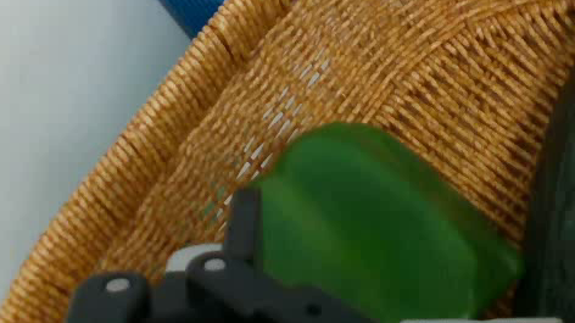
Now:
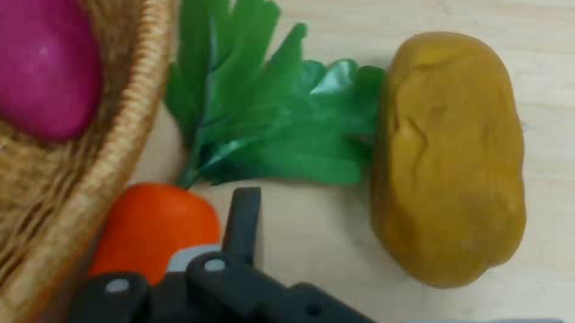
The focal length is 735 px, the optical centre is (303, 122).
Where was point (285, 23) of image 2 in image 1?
out of view
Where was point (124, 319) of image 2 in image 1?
on the gripper
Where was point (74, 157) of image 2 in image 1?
out of view
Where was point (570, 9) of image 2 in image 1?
out of view
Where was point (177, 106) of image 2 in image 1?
out of view
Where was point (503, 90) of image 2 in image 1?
out of view
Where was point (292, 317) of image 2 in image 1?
on the gripper
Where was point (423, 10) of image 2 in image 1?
out of view
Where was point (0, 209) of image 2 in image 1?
out of view
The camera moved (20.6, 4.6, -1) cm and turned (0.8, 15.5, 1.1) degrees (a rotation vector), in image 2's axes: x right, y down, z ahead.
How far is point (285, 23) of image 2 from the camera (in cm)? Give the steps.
Match in image 1: out of view, so can't triangulate
Depth by eye ≈ 31.8 cm
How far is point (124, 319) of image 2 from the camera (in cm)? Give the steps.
Match in image 1: it moves with the camera, so can't triangulate
Depth by eye ≈ 12.0 cm
